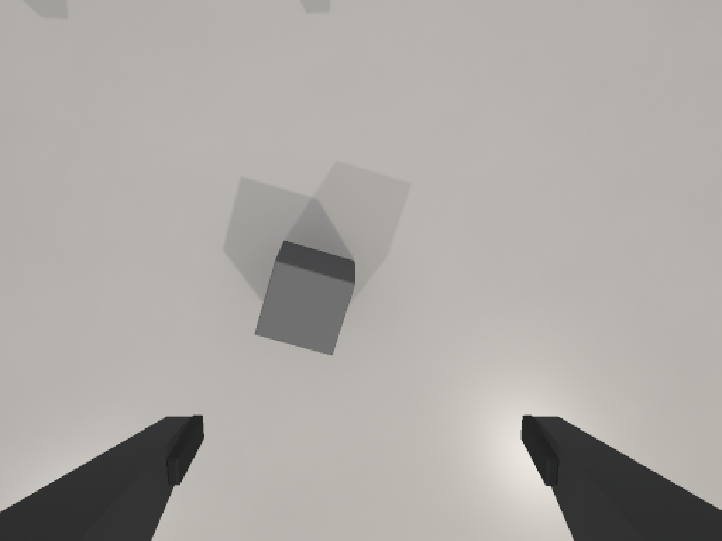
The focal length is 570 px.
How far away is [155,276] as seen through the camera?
239 mm

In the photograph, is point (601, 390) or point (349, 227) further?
point (601, 390)

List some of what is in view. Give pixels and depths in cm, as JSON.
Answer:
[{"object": "cube", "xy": [306, 297], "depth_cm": 21.1}]

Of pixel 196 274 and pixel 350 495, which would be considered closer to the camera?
pixel 196 274

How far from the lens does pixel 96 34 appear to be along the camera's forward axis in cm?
21.1

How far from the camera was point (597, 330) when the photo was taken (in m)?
0.250

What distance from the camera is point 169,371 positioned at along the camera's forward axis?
0.828ft

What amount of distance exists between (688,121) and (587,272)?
7.0 centimetres

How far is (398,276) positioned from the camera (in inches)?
9.50

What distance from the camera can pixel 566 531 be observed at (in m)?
0.282

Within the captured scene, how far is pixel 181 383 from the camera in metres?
0.254

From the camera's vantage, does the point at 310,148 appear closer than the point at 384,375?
Yes

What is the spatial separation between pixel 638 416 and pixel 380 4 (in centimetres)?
21.1

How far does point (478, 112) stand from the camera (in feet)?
0.729

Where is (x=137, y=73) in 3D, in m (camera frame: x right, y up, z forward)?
(-0.084, 0.074, 0.216)

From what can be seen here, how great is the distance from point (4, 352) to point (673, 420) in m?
0.301

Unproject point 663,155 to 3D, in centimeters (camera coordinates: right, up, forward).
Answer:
(12.1, 4.6, 22.9)

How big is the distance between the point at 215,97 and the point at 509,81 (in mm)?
113
